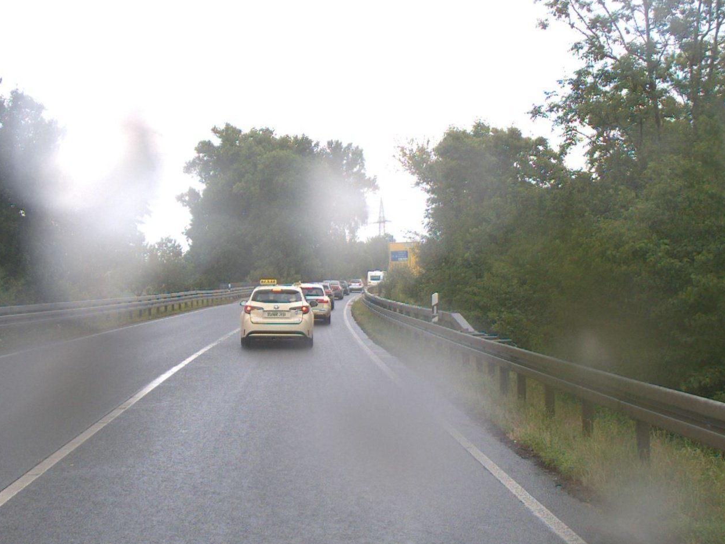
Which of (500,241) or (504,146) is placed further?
(504,146)

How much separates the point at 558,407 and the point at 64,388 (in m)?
7.06

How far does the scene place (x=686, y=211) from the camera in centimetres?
1165

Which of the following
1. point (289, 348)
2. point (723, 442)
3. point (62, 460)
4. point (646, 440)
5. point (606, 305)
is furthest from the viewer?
point (289, 348)

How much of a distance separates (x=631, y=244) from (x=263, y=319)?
12.2 m

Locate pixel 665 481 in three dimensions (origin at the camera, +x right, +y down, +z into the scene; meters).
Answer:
(2.18, 1.44, 6.91)

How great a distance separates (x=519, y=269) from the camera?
795 inches

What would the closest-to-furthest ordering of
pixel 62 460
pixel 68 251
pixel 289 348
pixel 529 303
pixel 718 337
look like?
pixel 62 460 → pixel 718 337 → pixel 529 303 → pixel 289 348 → pixel 68 251

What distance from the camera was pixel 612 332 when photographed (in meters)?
12.9

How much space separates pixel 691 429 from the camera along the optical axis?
6.76m

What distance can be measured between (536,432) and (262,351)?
12.4 m

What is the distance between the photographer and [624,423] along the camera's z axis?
34.8 ft

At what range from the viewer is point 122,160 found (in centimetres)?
4384

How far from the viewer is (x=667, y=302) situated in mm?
10358

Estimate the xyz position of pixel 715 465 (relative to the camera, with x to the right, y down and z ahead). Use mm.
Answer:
(2874, 1505, 7835)

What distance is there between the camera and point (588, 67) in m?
24.2

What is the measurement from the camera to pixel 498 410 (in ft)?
35.1

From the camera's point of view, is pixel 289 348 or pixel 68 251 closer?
pixel 289 348

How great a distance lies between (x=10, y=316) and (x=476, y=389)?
54.6 feet

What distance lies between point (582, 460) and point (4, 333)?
20.6 metres

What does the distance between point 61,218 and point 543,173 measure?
1855cm

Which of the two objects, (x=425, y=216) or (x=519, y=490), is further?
(x=425, y=216)

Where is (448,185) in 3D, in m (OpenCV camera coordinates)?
(3.28, -3.14, 36.06)
